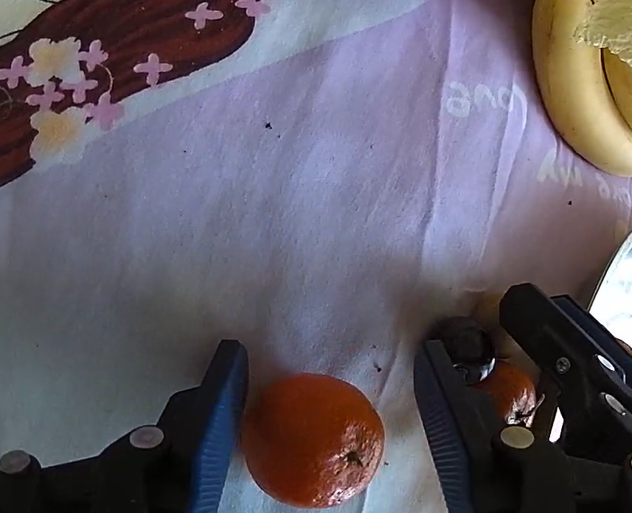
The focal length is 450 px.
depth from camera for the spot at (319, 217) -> 0.140 m
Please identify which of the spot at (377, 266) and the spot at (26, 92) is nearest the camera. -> the spot at (26, 92)
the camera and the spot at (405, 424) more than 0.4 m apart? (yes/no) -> no
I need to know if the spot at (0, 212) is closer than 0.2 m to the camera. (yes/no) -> yes
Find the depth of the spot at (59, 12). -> 0.102 m
